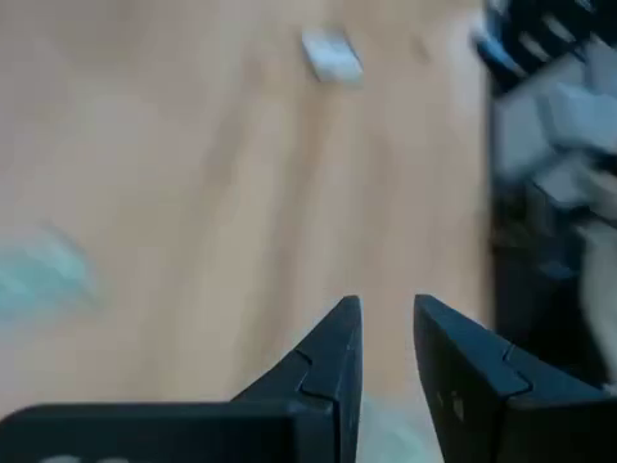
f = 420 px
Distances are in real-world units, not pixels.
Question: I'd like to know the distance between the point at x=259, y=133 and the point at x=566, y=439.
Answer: ~10.5 inches

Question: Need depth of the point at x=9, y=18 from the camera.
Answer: ~9.6 inches

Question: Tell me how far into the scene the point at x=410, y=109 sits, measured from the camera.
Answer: ~14.2 inches

